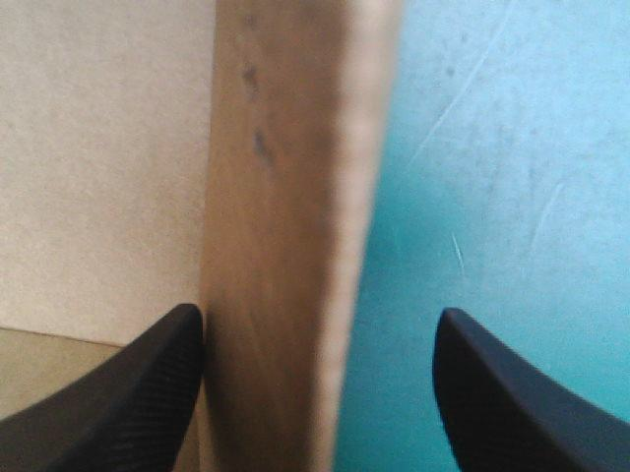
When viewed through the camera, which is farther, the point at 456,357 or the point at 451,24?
the point at 451,24

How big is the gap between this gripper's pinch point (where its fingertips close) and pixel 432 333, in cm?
5.9

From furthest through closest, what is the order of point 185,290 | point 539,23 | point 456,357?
point 185,290 > point 539,23 > point 456,357

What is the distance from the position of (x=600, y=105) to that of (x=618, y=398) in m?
0.099

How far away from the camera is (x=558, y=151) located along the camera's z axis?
0.148 meters

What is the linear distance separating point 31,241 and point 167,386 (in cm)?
9.9

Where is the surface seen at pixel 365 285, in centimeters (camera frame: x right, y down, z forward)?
(1.7, 2.4, 16.3)

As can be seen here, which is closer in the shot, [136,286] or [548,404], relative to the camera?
[548,404]

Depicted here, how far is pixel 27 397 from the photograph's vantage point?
0.179m

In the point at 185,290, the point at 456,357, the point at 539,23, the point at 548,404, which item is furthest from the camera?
the point at 185,290

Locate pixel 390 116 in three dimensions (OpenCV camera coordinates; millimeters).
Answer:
(23, -29, 145)

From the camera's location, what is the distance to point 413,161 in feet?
0.497

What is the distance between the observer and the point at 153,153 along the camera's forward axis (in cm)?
15.5

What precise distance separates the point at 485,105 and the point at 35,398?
0.185 meters

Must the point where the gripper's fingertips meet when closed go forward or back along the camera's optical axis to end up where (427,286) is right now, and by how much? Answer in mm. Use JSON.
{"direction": "forward", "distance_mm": 39}

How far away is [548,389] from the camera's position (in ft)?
0.273

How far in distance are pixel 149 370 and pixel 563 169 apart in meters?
0.129

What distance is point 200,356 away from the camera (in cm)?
11.8

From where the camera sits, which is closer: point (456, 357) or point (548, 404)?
point (548, 404)

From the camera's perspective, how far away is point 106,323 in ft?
0.560

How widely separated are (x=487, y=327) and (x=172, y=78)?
0.129 m

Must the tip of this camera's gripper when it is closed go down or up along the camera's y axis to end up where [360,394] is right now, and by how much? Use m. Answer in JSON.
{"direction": "down", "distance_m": 0.032}

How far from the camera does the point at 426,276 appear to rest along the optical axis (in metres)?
0.161

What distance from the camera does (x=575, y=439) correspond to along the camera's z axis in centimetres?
6.8

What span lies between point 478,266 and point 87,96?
135 mm

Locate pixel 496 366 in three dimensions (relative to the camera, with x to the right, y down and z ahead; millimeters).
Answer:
(34, 28, 91)

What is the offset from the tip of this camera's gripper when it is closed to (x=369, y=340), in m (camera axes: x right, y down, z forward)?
(0.018, 0.012, 0.046)
